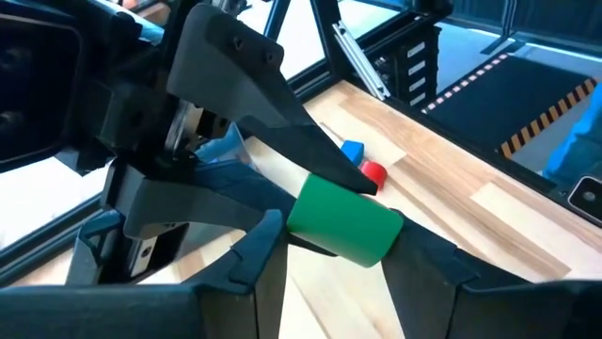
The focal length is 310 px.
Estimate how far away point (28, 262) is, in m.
0.480
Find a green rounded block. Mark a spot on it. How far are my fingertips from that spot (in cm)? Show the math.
Where the fingertips would meet: pixel (332, 225), depth ≈ 11.0 cm
Green rounded block: pixel (337, 219), depth ≈ 9.4 cm
Forward = object depth - fingertip depth = 9.4 - 11.0 = -1.6 cm
Right of the fingertips ≈ 0.0 cm
Down from the fingertips ≈ -0.4 cm
Distance = sqrt(forward^2 + right^2 + down^2) = sqrt((-1.6)^2 + 0.0^2 + (-0.4)^2) = 1.6 cm
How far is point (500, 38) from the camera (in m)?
1.814
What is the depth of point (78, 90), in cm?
10.5
